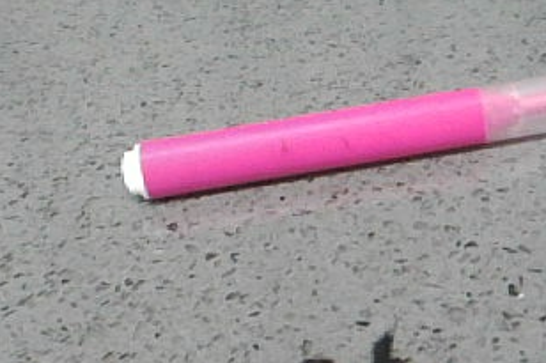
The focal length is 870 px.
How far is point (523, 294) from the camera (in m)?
0.188
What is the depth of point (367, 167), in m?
0.237
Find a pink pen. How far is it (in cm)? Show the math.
Position in the image: (351, 139)
Edges: (364, 105), (374, 163)
Apparent span = √((374 − 364)² + (163 − 105)²) = 59 px
Real span ≈ 1.5 cm
Depth = focal length × real span / apparent span = 870 × 1.5 / 59 = 22.1 cm
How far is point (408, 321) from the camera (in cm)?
18.7
